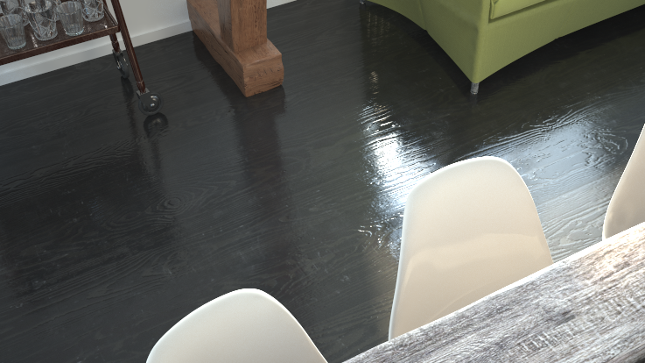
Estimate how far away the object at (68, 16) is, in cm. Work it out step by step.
Edge pixels: (67, 1), (74, 36)
Actual size ≈ 12.6 cm
Apparent size = sqrt((74 - 67)^2 + (36 - 1)^2) = 36 px
Focal length ≈ 780 px
Depth = focal length * actual size / apparent size = 780 * 12.6 / 36 = 273.0 cm
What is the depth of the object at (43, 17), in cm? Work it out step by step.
Edge pixels: (35, 1), (51, 39)
Actual size ≈ 14.4 cm
Apparent size = sqrt((51 - 35)^2 + (39 - 1)^2) = 41 px
Depth = focal length * actual size / apparent size = 780 * 14.4 / 41 = 274.0 cm
